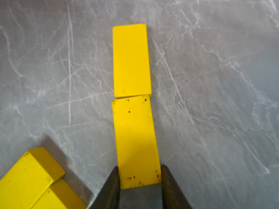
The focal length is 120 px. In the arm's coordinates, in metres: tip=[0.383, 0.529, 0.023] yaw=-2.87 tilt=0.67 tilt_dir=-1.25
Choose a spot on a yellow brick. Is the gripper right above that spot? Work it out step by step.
Yellow brick: pixel (135, 141)
Spot straight below the gripper: (142, 173)
Offset right in the picture ≈ -0.005 m
Offset up in the picture ≈ 0.023 m
Picture right, in the arm's axes = (cos(yaw), sin(yaw)) = (cos(-2.87), sin(-2.87)) = (-0.963, -0.268)
Picture up, in the arm's axes = (-sin(yaw), cos(yaw)) = (0.268, -0.963)
Move = offset right × picture right + offset up × picture up = -0.005 × (-0.963, -0.268) + 0.023 × (0.268, -0.963) = (0.011, -0.021) m
Target = tip + move = (0.383, 0.529) + (0.011, -0.021) = (0.394, 0.508) m
Distance to move = √(0.011² + (-0.021)²) = 0.024 m
Lined up (within 0.02 m)? 0.024 ≥ 0.02, so no
